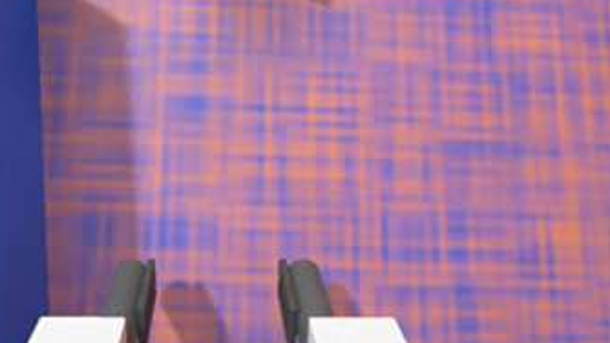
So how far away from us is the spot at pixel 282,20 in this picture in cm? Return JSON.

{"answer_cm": 19.5}

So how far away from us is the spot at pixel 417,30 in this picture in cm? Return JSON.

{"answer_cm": 20.8}

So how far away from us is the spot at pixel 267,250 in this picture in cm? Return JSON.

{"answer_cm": 18.8}

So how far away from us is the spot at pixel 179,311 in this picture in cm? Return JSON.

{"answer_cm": 17.9}

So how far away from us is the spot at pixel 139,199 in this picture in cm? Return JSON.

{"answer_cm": 17.8}

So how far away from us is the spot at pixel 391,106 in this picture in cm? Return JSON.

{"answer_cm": 20.3}

